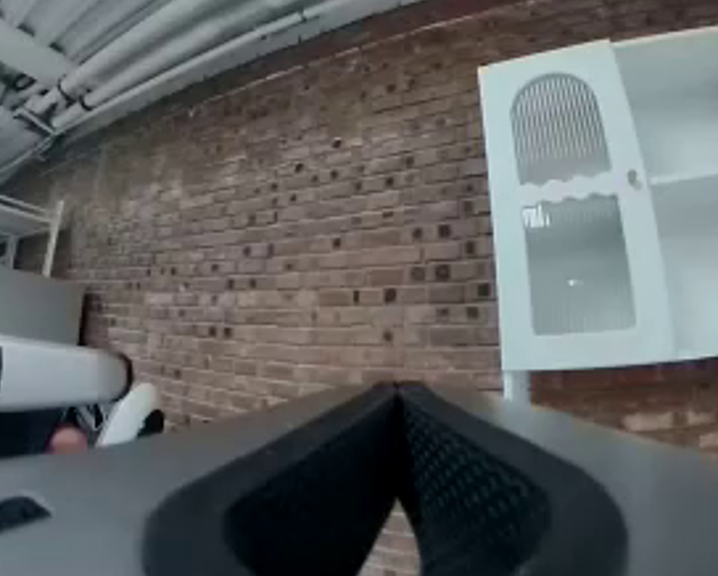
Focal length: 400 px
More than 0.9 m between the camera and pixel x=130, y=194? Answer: yep
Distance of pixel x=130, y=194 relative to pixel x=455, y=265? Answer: 1.77 m
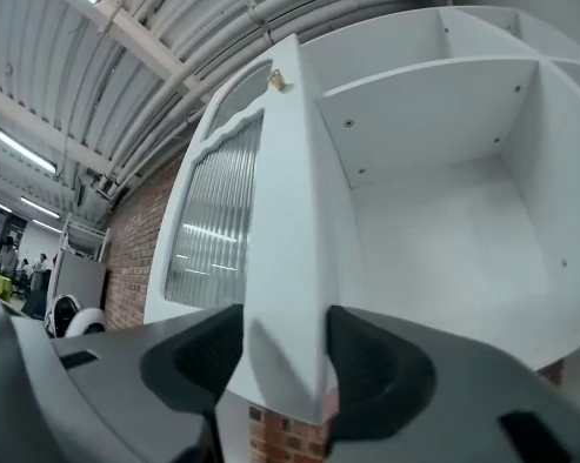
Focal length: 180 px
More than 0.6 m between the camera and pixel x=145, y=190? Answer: yep
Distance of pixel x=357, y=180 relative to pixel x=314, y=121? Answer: 0.24 m
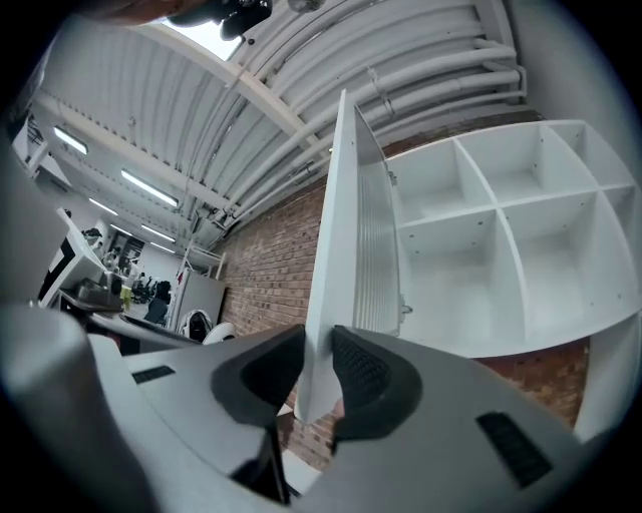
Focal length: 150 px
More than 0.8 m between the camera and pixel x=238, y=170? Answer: yep
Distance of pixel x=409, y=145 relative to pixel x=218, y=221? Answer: 2.97 m
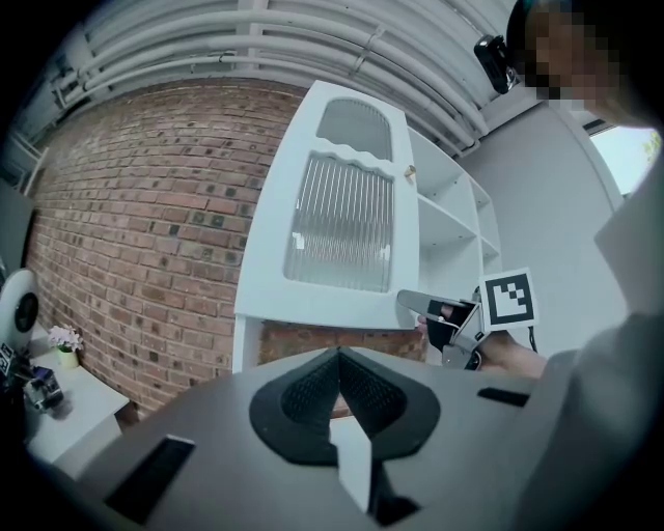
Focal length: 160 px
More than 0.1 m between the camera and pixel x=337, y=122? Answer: yep
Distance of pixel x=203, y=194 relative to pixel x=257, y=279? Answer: 0.52 m
